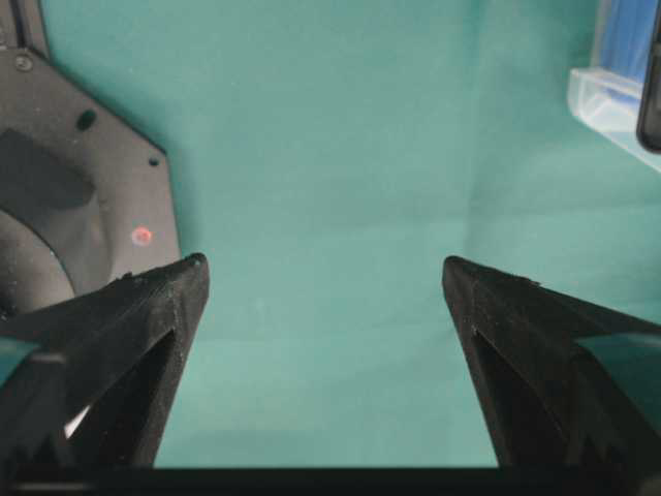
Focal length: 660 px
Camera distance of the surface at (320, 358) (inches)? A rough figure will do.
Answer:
I'd estimate 18 inches.
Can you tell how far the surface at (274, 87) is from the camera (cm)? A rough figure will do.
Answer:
I'd estimate 36 centimetres.
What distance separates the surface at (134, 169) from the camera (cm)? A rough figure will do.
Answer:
The surface at (134, 169) sits about 36 centimetres away.
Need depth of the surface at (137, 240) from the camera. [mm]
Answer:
Around 386 millimetres.
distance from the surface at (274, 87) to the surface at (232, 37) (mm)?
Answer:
Estimated: 34 millimetres.
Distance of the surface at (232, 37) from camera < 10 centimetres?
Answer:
no
